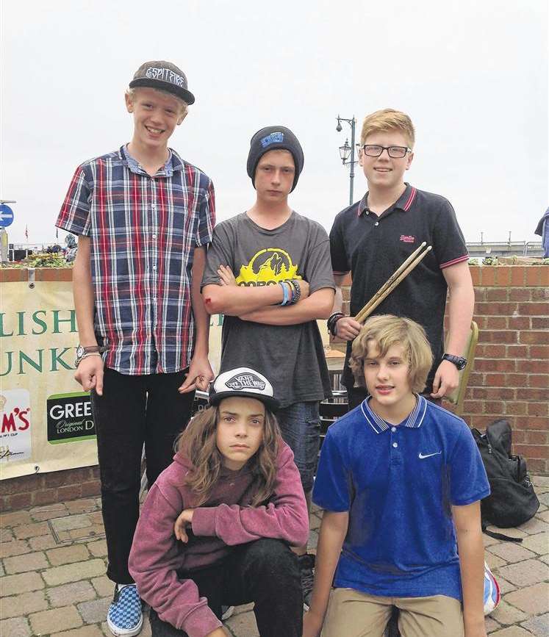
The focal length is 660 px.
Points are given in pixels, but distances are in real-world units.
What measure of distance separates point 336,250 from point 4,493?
2729 mm

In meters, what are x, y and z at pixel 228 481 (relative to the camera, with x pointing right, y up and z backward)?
(-0.17, -0.60, -2.42)

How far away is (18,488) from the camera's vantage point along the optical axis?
4.31 m

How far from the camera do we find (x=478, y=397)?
5.00 metres

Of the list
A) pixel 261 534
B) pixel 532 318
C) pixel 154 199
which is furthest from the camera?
pixel 532 318

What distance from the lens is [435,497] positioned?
245cm

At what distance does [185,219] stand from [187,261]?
18 centimetres

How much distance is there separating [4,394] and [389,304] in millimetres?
2616

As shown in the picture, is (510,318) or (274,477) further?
(510,318)

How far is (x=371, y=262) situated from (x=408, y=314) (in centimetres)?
28

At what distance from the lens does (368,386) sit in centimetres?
250

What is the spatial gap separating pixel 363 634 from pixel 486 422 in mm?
2945

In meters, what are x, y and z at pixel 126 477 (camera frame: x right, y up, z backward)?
(-0.64, -0.68, -2.84)

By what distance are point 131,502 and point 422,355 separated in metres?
1.41

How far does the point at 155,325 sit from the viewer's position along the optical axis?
277 centimetres

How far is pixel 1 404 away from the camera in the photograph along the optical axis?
4.17 m

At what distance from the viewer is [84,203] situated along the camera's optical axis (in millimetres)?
2707

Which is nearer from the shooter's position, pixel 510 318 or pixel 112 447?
pixel 112 447

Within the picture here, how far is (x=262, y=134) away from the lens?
275 centimetres

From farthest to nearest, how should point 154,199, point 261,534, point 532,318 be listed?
point 532,318
point 154,199
point 261,534

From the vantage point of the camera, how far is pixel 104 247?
272 centimetres

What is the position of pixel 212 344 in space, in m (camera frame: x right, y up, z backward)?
(-0.45, -0.19, -4.82)

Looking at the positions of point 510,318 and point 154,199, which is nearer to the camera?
point 154,199
